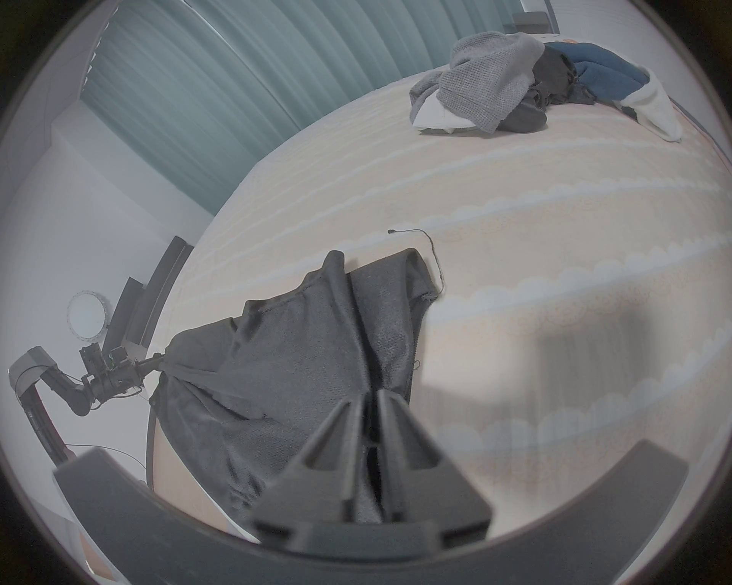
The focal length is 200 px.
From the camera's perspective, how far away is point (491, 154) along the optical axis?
6.31 inches

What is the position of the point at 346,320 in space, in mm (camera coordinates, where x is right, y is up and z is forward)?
(-12, -17, 125)

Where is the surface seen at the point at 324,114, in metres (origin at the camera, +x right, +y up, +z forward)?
(-0.290, 1.254, 1.080)

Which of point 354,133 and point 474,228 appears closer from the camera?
point 474,228

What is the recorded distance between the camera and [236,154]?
4.452 feet

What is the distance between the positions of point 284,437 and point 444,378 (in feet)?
0.371

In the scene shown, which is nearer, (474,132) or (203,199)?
(474,132)

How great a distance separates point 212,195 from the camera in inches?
71.01

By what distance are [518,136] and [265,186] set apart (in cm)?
65.4

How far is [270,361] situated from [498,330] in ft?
0.539

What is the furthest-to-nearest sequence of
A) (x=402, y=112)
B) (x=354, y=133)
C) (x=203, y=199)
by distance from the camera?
(x=203, y=199)
(x=354, y=133)
(x=402, y=112)

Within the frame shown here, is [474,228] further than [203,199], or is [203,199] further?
[203,199]

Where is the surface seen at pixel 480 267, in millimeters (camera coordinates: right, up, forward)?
(77, 17, 121)

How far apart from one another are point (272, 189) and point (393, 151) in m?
0.374

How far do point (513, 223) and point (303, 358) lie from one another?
18.2 cm

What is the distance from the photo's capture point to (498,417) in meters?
0.079

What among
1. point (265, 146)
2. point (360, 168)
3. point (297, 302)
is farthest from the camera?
point (265, 146)

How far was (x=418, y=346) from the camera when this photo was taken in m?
0.118

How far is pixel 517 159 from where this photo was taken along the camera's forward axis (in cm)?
14.2

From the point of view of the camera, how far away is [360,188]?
23.4 centimetres

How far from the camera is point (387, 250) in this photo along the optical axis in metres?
0.165

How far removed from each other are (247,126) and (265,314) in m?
1.856

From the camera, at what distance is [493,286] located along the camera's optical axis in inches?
4.37
